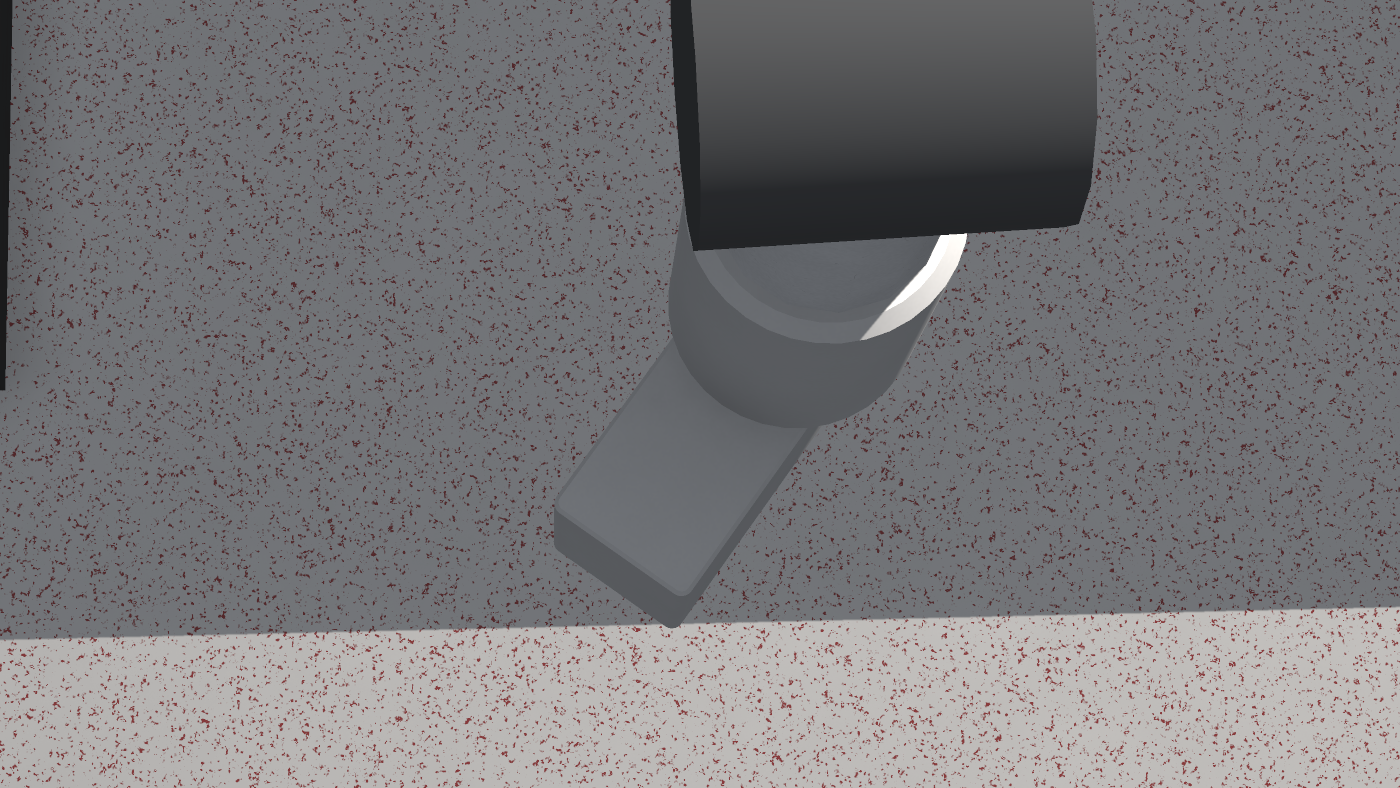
Query: Is pixel (739, 235) at less than 0.34 meters from the camera?
Result: no
Query: quick q: pixel (892, 50) under 0.6 meters from the cam?
Result: yes
Query: What depth would a depth sensor at the camera report for pixel (127, 417)? Tell me briefly.
Result: The depth is 1.56 meters.
Query: Please identify which of pixel (367, 746) and pixel (771, 50) is nearest the camera. Tell me briefly.
Result: Going with pixel (771, 50).
Query: distance camera pixel (127, 25)
Tell me briefly.
Result: Somewhere near 1.60 meters.
